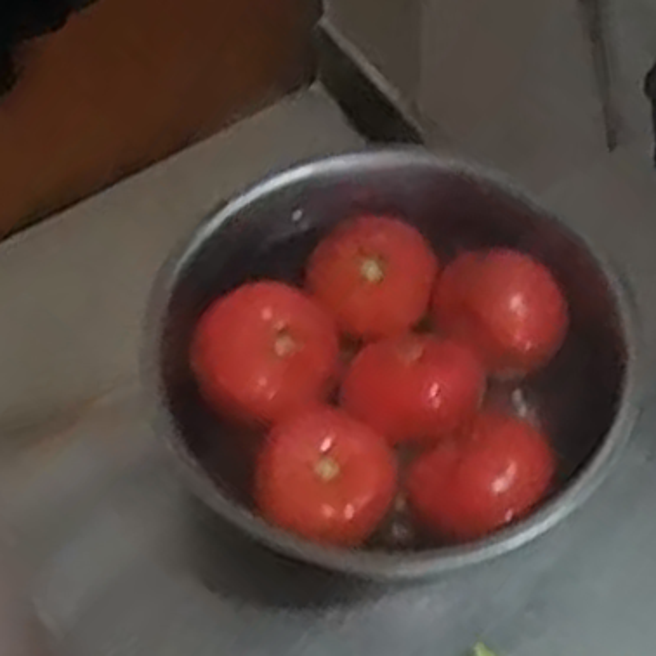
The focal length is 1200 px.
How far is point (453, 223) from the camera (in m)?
0.678
